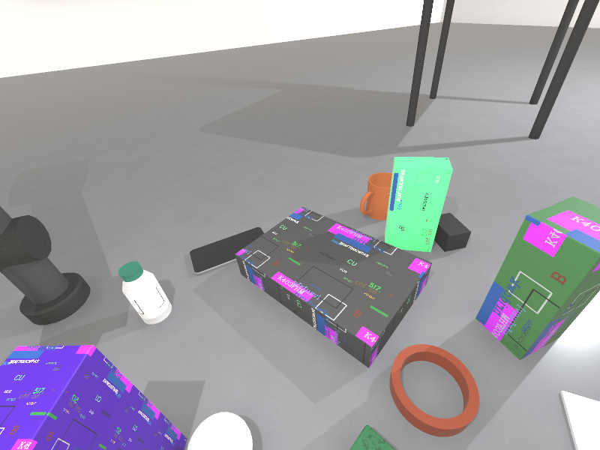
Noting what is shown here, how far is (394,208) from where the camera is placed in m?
0.502

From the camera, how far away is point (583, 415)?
1.046 feet

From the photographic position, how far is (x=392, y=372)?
1.161 feet

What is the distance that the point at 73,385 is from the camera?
0.191 metres

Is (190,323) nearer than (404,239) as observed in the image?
Yes

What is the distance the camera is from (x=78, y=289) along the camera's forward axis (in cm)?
50.2

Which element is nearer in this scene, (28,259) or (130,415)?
(130,415)

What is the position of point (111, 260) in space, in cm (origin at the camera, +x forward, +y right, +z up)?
(60.5, -40.1, -7.6)

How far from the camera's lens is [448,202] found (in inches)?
26.22

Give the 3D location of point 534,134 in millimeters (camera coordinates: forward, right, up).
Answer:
(881, 726, 280)

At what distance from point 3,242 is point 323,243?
1.559ft

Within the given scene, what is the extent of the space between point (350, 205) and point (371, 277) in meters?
0.284

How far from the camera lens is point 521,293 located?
34.3 centimetres

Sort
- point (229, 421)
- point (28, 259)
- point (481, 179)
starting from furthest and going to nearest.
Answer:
point (481, 179)
point (28, 259)
point (229, 421)

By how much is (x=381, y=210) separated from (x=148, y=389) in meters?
0.515

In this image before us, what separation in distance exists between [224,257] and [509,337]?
478 millimetres

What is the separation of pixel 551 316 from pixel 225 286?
1.521 ft

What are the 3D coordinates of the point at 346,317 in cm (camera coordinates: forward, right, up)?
(38.6, 6.3, -12.6)

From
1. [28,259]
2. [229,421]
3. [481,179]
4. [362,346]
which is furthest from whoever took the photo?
[481,179]

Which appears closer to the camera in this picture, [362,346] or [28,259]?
[362,346]

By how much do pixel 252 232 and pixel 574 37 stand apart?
3.129 feet

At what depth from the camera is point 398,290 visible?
1.356ft

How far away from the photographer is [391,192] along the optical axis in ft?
1.587
